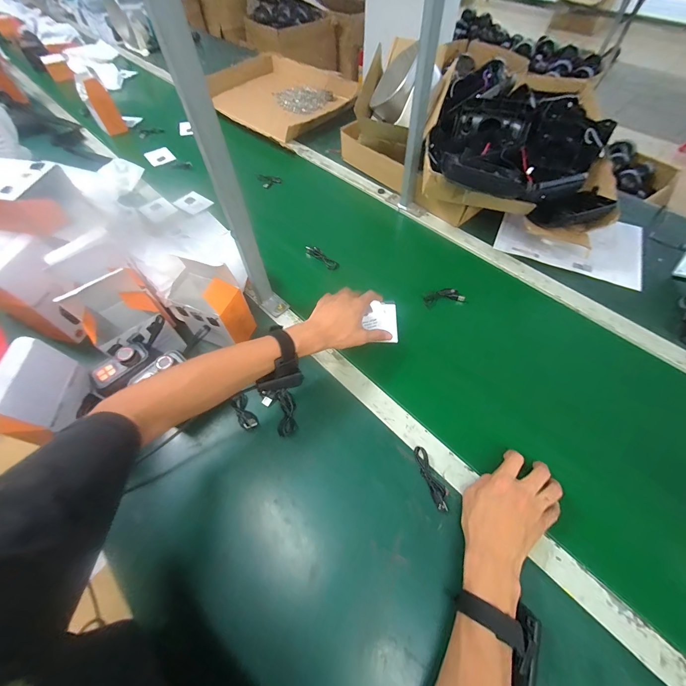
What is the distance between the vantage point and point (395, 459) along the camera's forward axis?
470 millimetres

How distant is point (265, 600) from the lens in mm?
390

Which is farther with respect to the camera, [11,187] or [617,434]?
[617,434]

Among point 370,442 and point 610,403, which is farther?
point 610,403

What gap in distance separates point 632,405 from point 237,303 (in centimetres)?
86.1

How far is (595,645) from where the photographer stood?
14.13 inches

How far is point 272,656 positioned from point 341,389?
342mm

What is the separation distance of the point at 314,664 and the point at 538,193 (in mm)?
812

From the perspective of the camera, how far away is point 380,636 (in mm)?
368

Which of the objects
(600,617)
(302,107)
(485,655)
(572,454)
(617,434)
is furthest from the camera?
(302,107)

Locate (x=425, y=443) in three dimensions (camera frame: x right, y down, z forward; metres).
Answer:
(0.126, 0.154, 0.478)

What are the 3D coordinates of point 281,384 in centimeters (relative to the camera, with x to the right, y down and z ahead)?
(-9.6, 6.5, 48.5)

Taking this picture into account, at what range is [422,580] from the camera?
39.1 cm

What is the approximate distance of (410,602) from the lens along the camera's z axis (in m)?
0.381

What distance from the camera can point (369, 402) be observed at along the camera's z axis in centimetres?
51.9

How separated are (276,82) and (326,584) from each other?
1.539 metres

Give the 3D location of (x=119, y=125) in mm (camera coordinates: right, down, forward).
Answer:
(-721, -701, 1008)

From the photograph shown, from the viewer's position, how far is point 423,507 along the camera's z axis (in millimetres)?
437

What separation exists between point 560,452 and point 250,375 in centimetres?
82.9

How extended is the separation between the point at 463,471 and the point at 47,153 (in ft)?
4.412

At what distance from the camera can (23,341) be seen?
0.371 metres

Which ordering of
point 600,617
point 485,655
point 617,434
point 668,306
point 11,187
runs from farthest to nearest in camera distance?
point 617,434 > point 668,306 > point 11,187 > point 600,617 > point 485,655

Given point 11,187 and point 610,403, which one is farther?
point 610,403
